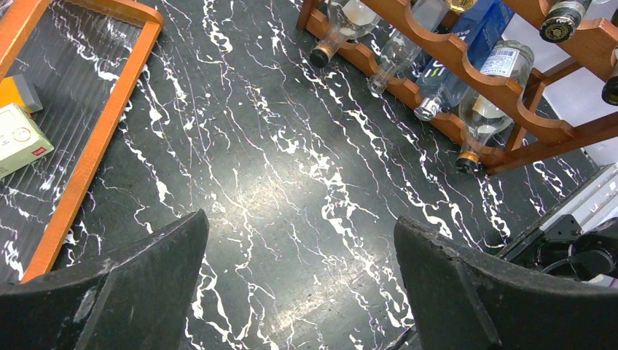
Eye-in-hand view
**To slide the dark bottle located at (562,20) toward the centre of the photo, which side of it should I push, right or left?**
Right.

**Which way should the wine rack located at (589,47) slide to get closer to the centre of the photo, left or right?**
Left.

